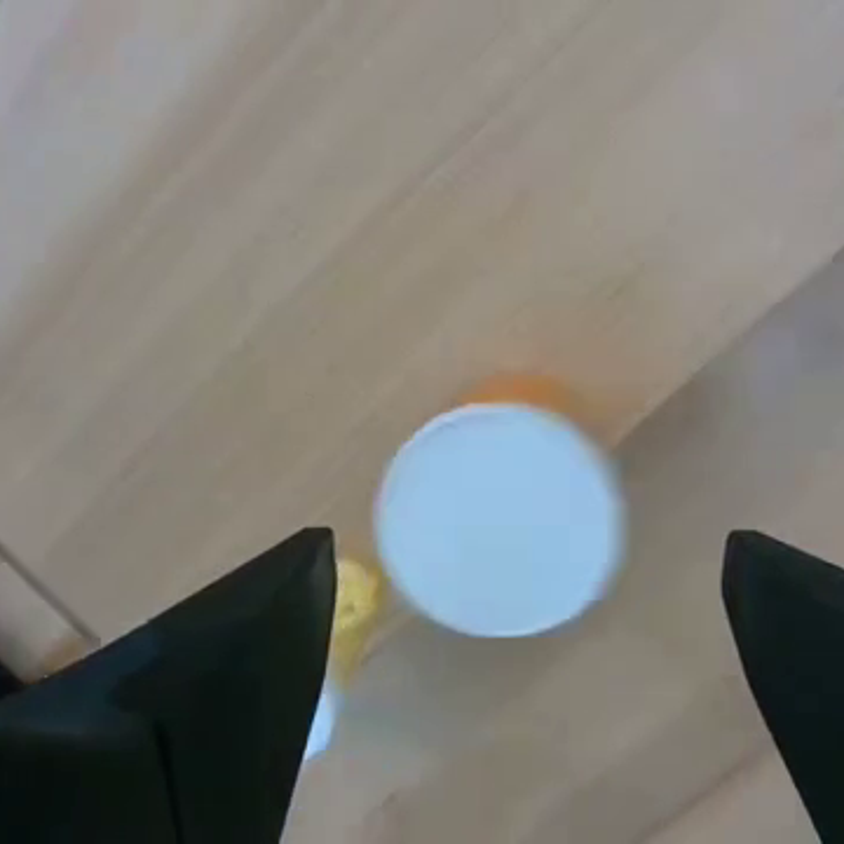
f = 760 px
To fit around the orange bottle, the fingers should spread 0.047 m.
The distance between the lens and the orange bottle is 0.143 m.
